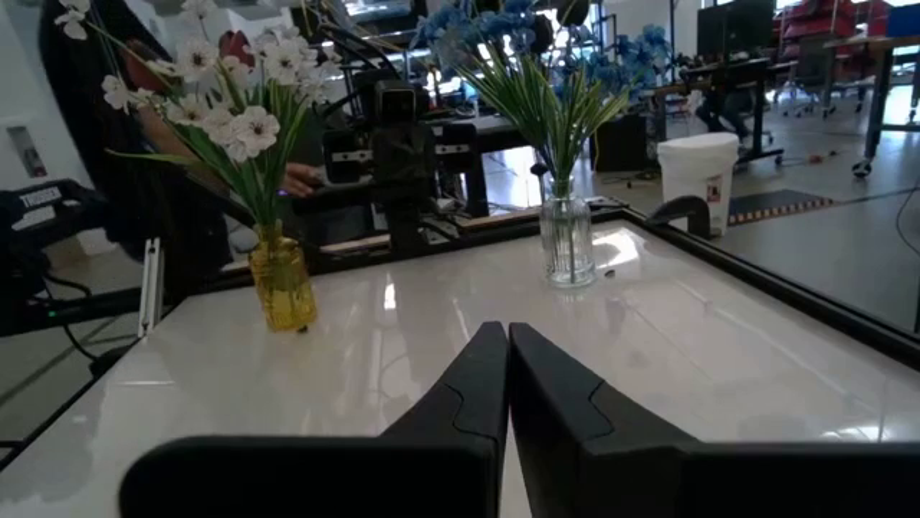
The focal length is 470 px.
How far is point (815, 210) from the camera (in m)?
3.14
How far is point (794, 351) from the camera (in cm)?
38.6
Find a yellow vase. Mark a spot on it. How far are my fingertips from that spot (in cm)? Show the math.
Where the fingertips would meet: at (508, 341), depth ≈ 10.9 cm
Yellow vase: at (276, 258), depth ≈ 54.6 cm
Ahead = object depth - fingertip depth = 54.6 - 10.9 = 43.7 cm
Right of the fingertips ≈ -22.9 cm
Down from the fingertips ≈ -2.3 cm
Total distance = √(ahead² + right² + down²) = √(43.7² + (-22.9)² + (-2.3)²) = 49.4 cm
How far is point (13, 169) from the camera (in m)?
4.38
